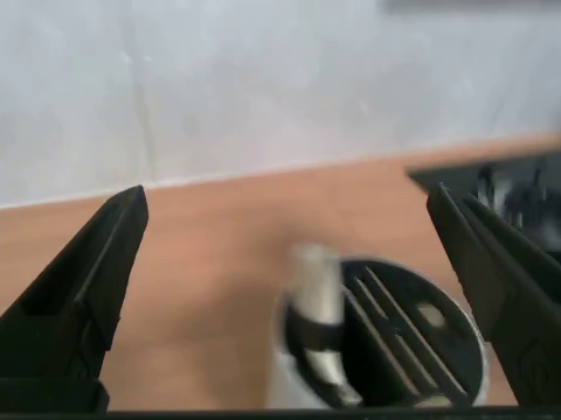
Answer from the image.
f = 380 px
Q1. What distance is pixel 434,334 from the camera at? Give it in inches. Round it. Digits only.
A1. 11

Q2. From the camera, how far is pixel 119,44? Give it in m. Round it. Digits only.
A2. 0.56

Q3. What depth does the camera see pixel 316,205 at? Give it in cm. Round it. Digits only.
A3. 67

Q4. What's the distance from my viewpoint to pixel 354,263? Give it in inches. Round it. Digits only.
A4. 13

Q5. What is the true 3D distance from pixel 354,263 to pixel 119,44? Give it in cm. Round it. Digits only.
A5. 48

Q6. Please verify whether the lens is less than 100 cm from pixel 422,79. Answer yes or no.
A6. Yes

